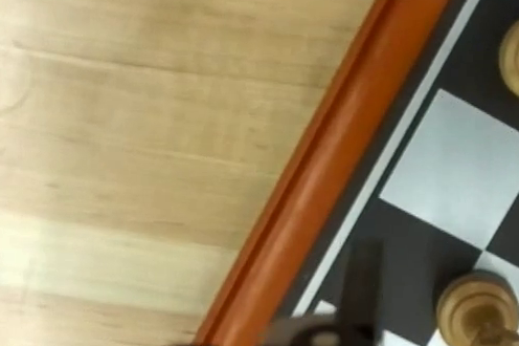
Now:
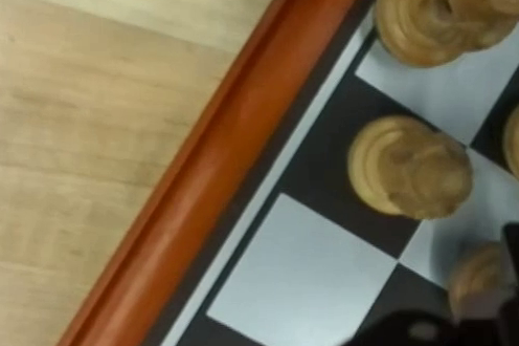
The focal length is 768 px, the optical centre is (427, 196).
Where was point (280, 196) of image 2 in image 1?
[439, 91]
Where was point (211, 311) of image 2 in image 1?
[383, 195]
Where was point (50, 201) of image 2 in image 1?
[239, 104]
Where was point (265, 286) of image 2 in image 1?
[428, 171]
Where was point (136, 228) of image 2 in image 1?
[314, 124]
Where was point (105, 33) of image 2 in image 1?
out of view
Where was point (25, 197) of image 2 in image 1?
[219, 101]
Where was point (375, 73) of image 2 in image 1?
out of view
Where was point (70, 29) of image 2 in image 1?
out of view
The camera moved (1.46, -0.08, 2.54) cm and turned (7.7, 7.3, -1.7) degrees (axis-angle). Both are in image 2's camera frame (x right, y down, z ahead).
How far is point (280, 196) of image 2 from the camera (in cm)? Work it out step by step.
Same point in image 1: (439, 91)
Lens distortion: small
With the camera's turn undone = (439, 91) rotated by (-7.7, -7.3, 1.7) degrees = (343, 194)
Shift in x = 343 - 280 = 63 px
Pixels from centre = 343 - 427 = -84 px
Depth = (focal length * move right - pixels from centre * move ahead) / shift = (768 * 1.46 - (-84) * 2.54) / 63 = (1121.28 - (-213.36)) / 63 = 1334.64 / 63 = 21.2 cm
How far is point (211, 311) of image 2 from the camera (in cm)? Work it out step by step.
Same point in image 1: (383, 195)
Lens distortion: small
With the camera's turn undone = (383, 195) rotated by (-7.7, -7.3, 1.7) degrees = (281, 297)
Shift in x = 281 - 211 = 70 px
Pixels from centre = 281 - 427 = -146 px
Depth = (focal length * move right - pixels from centre * move ahead) / shift = (768 * 1.46 - (-146) * 2.54) / 70 = (1121.28 - (-370.84)) / 70 = 1492.12 / 70 = 21.3 cm
